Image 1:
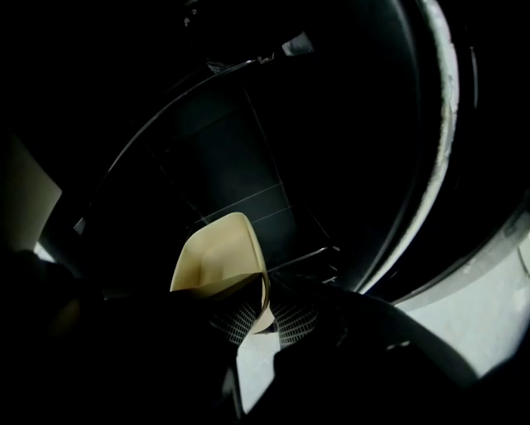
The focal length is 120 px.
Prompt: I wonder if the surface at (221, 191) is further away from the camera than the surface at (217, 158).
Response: yes

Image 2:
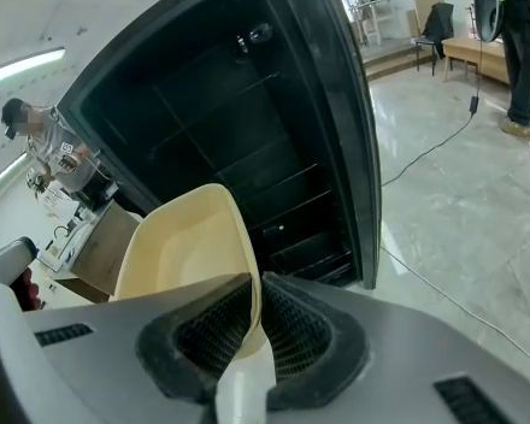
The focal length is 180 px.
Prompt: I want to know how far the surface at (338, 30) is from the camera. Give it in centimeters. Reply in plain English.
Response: The camera's distance to the surface at (338, 30) comes out to 13.7 cm.

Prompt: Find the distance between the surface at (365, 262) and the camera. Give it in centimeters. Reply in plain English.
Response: The surface at (365, 262) lies at roughly 55.0 cm from the camera.

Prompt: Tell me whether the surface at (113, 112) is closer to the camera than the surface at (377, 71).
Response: yes

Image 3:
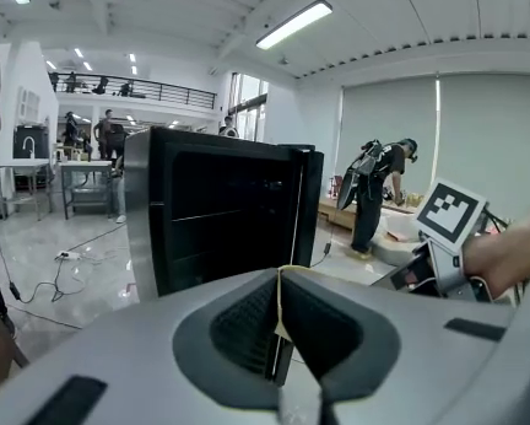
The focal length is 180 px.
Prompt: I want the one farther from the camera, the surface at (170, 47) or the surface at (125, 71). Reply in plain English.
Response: In this photo, of the surface at (170, 47) and the surface at (125, 71), the more distant one is the surface at (125, 71).

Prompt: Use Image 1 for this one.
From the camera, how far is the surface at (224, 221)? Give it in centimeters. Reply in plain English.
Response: The scene depth at the surface at (224, 221) is 18.6 cm.

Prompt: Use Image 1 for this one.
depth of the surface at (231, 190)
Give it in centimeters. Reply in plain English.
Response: The distance from the camera to the surface at (231, 190) is 35.1 cm.

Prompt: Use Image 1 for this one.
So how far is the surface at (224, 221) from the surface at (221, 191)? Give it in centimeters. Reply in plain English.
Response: In the real scene, the surface at (224, 221) and the surface at (221, 191) are separated by 19.1 cm, point to point.

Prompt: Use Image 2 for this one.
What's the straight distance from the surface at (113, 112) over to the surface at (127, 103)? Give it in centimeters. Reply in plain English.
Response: The distance of the surface at (113, 112) from the surface at (127, 103) is about 2.8 cm.

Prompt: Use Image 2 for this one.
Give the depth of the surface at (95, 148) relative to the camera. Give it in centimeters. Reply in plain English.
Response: In camera coordinates, the surface at (95, 148) has a depth of 21.9 cm.

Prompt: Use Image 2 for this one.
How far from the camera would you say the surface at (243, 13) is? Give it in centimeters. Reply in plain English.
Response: The surface at (243, 13) sits 16.4 cm from the camera.

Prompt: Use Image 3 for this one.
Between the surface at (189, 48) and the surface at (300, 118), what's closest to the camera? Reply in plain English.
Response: When the surface at (189, 48) and the surface at (300, 118) are compared by distance to the camera, the closer is the surface at (189, 48).

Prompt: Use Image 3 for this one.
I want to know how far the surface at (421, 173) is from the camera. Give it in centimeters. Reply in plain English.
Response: The surface at (421, 173) is at a depth of 221.3 cm.

